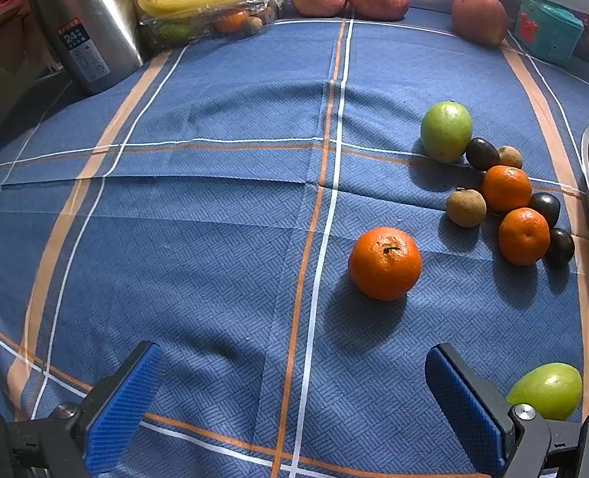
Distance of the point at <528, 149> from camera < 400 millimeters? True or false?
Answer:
true
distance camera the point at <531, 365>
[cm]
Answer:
Depth: 14.3 centimeters.
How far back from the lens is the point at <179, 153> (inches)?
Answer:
About 9.7 inches.
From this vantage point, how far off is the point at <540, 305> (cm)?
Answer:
Close to 15.8 centimeters.
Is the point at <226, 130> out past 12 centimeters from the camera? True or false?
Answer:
true
